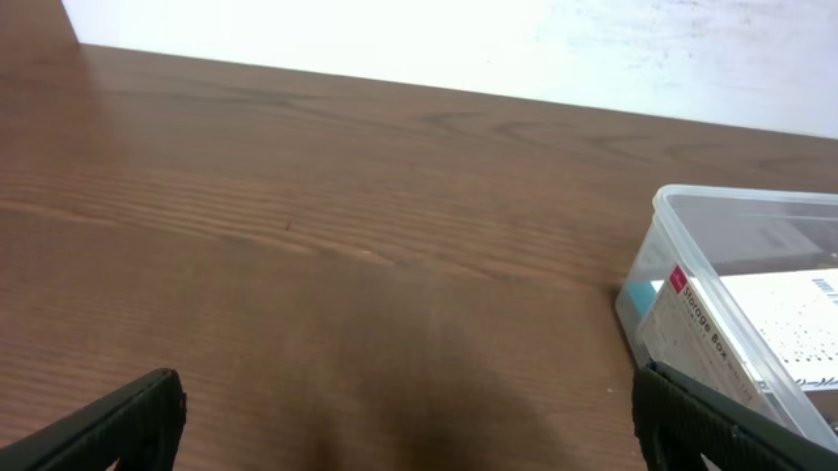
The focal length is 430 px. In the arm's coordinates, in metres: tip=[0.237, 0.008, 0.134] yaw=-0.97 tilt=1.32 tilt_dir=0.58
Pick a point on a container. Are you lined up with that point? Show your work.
Container: at (726, 306)
Spot straight below the gripper: below the picture
Offset right in the picture ≈ 0.143 m
Offset up in the picture ≈ 0.073 m
Picture right, in the arm's axes = (cos(yaw), sin(yaw)) = (cos(-0.97), sin(-0.97)) = (0.565, -0.825)
Picture up, in the arm's axes = (-sin(yaw), cos(yaw)) = (0.825, 0.565)
Move = offset right · picture right + offset up · picture up = 0.143 · (0.565, -0.825) + 0.073 · (0.825, 0.565) = (0.141, -0.077) m
Target = tip + move = (0.237, 0.008) + (0.141, -0.077) = (0.378, -0.069) m
Length of the move = √(0.141² + (-0.077)²) = 0.161 m
Lined up (within 0.02 m)? 0.161 ≥ 0.02, so no
